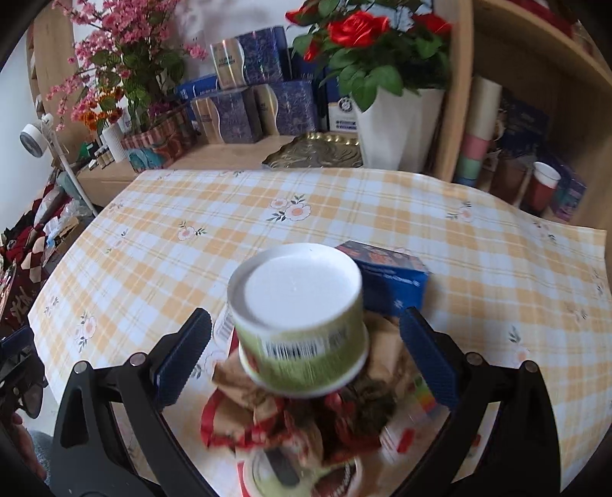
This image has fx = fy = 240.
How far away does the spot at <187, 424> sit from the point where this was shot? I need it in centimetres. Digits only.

15.3

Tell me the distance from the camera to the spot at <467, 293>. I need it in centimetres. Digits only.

22.0

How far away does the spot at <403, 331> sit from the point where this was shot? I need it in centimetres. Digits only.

10.2

